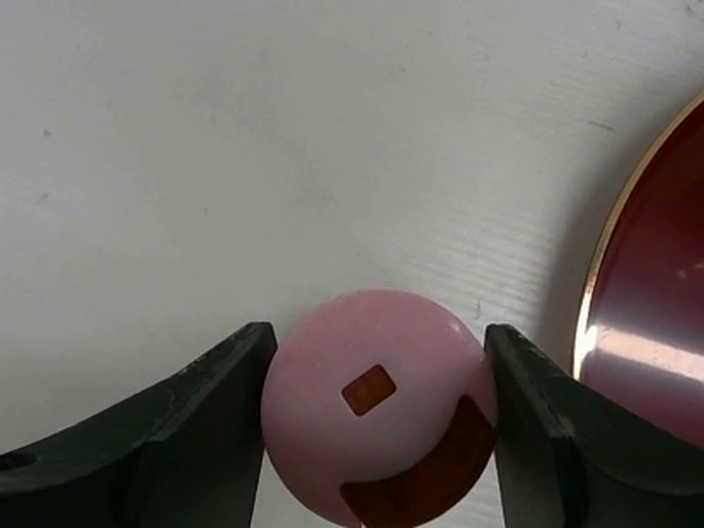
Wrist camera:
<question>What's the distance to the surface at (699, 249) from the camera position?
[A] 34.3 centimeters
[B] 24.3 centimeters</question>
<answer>[B]</answer>
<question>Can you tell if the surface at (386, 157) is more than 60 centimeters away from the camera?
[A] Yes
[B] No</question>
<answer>[B]</answer>
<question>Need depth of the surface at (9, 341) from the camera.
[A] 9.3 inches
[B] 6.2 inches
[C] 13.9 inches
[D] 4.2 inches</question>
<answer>[A]</answer>
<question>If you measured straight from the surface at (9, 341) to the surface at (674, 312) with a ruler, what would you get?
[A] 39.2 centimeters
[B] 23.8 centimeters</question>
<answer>[B]</answer>
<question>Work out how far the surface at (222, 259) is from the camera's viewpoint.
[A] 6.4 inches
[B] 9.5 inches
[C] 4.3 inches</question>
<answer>[B]</answer>
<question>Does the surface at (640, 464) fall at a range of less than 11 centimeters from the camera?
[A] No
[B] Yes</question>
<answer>[B]</answer>
